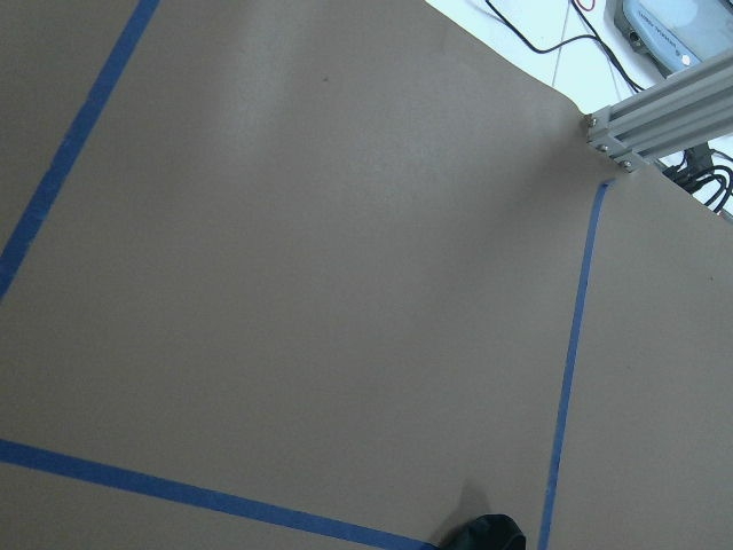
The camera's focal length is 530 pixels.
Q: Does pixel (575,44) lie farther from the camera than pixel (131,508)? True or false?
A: True.
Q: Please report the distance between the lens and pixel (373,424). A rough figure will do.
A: The depth of pixel (373,424) is 14 inches.
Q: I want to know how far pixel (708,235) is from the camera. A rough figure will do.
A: The camera is separated from pixel (708,235) by 23 inches.
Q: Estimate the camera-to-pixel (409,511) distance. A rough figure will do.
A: Looking through the camera, pixel (409,511) is about 14 inches away.
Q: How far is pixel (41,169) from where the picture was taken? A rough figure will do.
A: The z-distance from the camera to pixel (41,169) is 11 inches.
